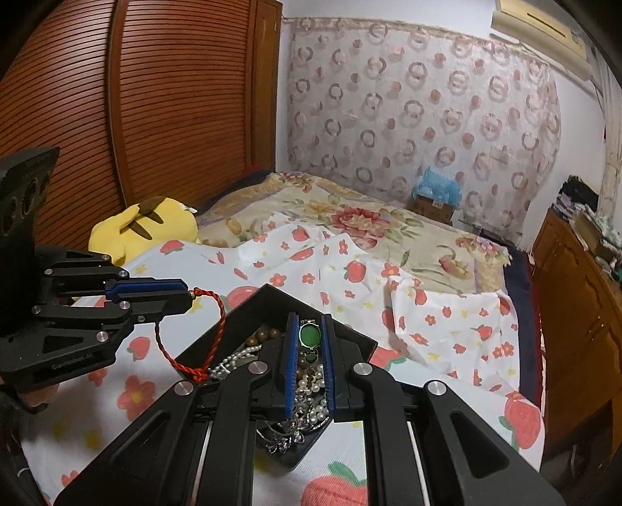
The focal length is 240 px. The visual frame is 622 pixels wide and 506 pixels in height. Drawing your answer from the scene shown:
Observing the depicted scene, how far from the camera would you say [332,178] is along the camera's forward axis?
2081 mm

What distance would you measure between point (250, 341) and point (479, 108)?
6.491ft

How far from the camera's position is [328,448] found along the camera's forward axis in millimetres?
164

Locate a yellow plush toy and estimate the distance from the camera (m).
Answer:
(144, 226), 0.572 m

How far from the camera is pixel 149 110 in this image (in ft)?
1.969

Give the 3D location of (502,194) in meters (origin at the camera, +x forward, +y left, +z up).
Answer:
(1.334, -1.462, 0.519)

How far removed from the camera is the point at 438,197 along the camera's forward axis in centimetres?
155.0

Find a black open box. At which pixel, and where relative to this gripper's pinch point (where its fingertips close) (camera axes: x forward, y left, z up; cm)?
(249, 308), offset (10.3, 6.2, -0.9)

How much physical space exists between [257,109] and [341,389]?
53.52 inches

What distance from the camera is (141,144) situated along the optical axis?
639 millimetres

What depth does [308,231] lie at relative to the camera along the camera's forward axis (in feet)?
3.029

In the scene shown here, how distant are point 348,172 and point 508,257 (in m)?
1.472

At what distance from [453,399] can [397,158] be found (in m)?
1.979

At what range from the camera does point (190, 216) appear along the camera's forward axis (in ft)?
2.179

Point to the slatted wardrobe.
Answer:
(117,97)

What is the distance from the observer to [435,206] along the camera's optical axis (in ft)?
4.923

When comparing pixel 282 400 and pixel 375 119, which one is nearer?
pixel 282 400

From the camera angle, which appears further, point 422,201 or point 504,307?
point 422,201

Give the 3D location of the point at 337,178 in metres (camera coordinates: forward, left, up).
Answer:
(2.062, -0.244, 0.762)

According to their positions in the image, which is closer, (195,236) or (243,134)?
(195,236)
